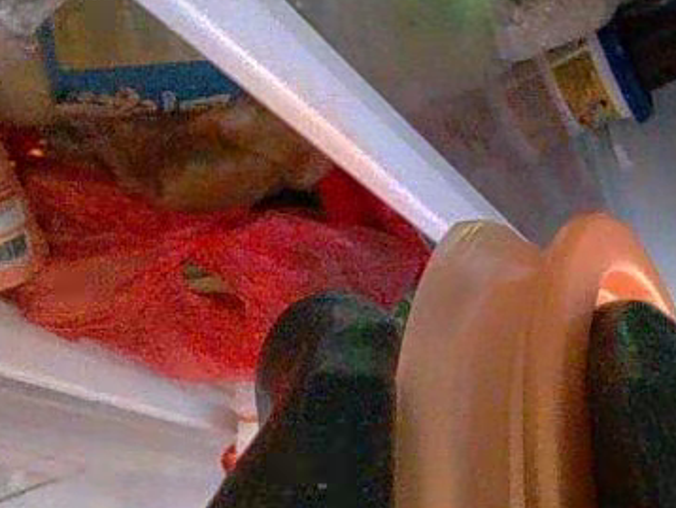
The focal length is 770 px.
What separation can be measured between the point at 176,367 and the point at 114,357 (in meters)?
0.031

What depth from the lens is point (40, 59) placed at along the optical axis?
12.17 inches

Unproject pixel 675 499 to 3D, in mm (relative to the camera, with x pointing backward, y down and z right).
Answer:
(-57, 20, 27)

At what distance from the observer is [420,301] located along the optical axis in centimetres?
8.9

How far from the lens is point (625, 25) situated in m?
0.537

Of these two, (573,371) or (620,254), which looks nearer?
(573,371)

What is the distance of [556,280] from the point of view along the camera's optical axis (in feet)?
0.291

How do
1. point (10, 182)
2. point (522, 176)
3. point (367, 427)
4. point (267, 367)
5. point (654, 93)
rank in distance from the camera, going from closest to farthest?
1. point (367, 427)
2. point (267, 367)
3. point (10, 182)
4. point (522, 176)
5. point (654, 93)

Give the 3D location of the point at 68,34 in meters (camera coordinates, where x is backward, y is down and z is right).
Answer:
(-0.309, -0.083, -0.102)

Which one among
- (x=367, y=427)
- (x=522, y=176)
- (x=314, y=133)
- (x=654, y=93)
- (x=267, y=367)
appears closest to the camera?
(x=367, y=427)

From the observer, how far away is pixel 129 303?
36.8cm

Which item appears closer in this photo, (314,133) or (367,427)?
(367,427)

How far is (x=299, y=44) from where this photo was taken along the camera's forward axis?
208 millimetres

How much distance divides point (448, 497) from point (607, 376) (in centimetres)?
2.1

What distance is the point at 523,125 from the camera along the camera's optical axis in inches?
18.79

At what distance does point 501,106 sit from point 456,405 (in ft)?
1.330

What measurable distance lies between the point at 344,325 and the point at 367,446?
0.83 inches

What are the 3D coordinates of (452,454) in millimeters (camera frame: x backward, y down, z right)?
(-71, 19, 11)

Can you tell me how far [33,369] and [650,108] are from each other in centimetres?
44.0

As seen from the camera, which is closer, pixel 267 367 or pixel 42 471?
pixel 267 367

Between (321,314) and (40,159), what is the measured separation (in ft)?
0.955

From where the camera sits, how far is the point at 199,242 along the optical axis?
368 millimetres

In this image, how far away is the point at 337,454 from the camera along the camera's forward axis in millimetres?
66
